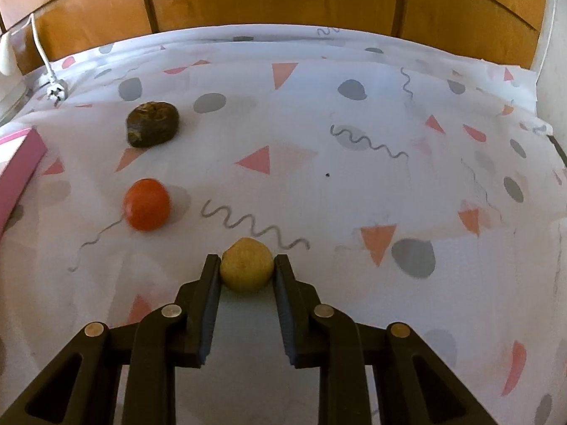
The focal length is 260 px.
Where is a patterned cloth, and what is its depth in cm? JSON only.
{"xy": [406, 175], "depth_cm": 16.1}
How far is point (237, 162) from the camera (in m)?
0.18
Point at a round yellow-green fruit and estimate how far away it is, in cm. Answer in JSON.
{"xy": [246, 268], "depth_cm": 10.5}
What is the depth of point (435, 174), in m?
0.16
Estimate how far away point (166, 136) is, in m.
0.20
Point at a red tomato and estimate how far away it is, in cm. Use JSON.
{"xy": [146, 200], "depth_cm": 13.6}
